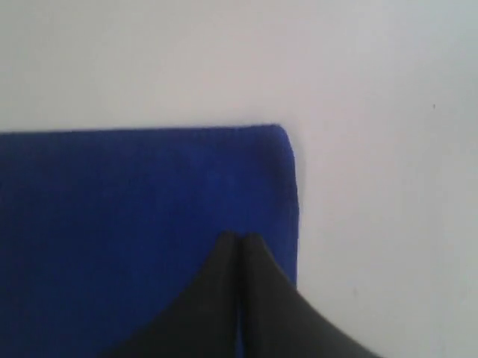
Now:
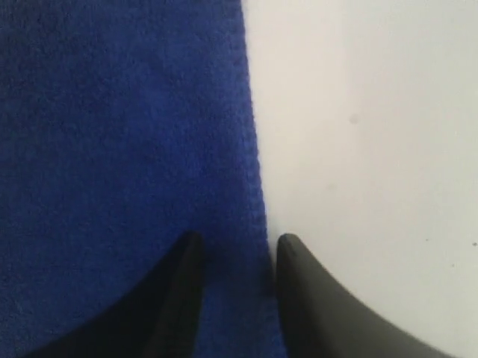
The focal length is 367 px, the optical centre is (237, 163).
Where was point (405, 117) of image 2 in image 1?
[381, 308]
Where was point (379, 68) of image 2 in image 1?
[367, 276]
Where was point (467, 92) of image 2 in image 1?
[418, 297]
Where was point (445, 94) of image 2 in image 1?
[405, 297]
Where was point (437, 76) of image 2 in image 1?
[400, 286]
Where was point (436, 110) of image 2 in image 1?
[399, 306]
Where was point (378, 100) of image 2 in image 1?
[366, 295]
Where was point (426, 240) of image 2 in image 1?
out of view
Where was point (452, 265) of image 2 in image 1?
out of view
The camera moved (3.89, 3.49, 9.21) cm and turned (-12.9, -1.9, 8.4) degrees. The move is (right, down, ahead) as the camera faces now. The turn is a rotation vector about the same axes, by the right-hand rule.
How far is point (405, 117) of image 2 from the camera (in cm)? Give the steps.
Match in image 1: (381, 308)
Lens distortion: small
Without the rotation = (381, 308) rotated by (12.9, 1.9, -8.4) degrees = (400, 198)
Disparity in y = 198 − 117 = 81 px
Pixels from centre = 198 − 163 = 35 px
Depth = (focal length × move down − pixels from centre × move ahead) ÷ disparity = (367 × 3.49 − 35 × 9.21) ÷ 81 = (1280.83 − 322.35) ÷ 81 = 958.48 ÷ 81 = 11.8 cm
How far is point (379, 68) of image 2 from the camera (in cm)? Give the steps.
Match in image 1: (367, 276)
Lens distortion: small
Without the rotation = (367, 276) rotated by (12.9, 1.9, -8.4) degrees = (385, 171)
Disparity in y = 171 − 68 = 103 px
Pixels from centre = 171 − 163 = 8 px
Depth = (focal length × move down − pixels from centre × move ahead) ÷ disparity = (367 × 3.49 − 8 × 9.21) ÷ 103 = (1280.83 − 73.68) ÷ 103 = 1207.15 ÷ 103 = 11.7 cm
